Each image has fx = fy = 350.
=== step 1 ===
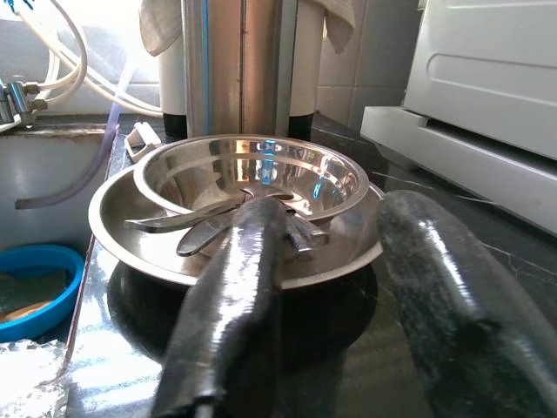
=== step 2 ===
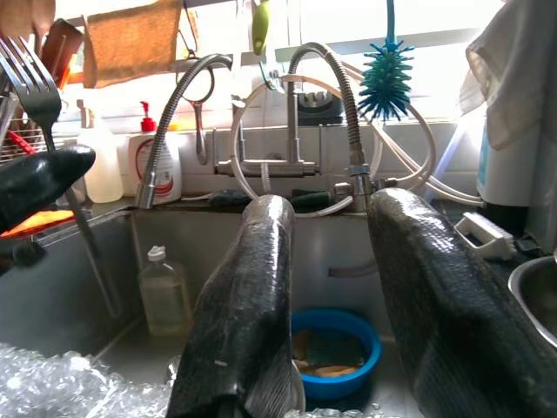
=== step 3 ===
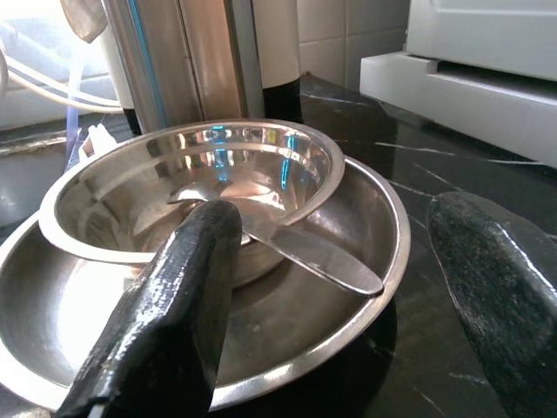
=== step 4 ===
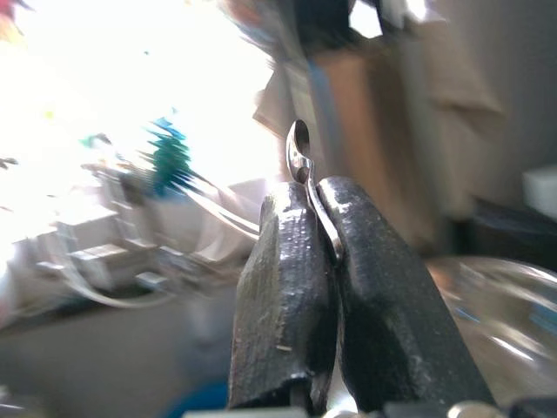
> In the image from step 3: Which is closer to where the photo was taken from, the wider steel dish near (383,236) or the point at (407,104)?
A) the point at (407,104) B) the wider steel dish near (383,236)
B
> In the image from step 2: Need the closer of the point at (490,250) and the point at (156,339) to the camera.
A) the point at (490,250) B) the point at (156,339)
A
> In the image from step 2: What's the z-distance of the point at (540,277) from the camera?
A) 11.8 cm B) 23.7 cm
B
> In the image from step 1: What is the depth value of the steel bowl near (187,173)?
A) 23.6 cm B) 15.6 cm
A
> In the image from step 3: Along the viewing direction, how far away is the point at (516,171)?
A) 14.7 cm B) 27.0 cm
B
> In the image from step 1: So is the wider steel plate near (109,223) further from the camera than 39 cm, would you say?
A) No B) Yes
A
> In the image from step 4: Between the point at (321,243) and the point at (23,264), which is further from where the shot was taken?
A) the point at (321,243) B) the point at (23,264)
B
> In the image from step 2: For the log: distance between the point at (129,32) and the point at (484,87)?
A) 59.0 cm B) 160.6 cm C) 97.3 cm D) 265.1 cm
A
